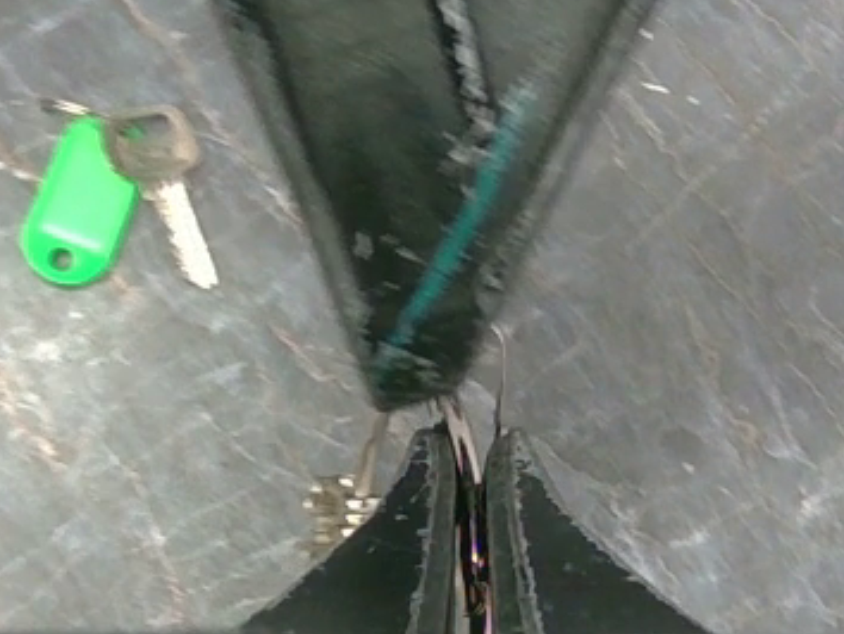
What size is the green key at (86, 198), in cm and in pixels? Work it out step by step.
Real size ≈ 3.8 cm
Edges: (53, 283), (105, 150)
Size in the image = √((105 - 53)² + (283 - 150)²) = 143 px
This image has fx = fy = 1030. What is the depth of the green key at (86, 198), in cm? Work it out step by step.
Distance = focal length · real size / size in the image = 1030 · 3.8 / 143 = 27.4 cm
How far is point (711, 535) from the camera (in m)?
0.293
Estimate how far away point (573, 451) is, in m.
0.288
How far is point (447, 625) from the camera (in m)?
0.080
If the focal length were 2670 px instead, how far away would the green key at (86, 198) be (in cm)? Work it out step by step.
Distance = focal length · real size / size in the image = 2670 · 3.8 / 143 = 71.0 cm
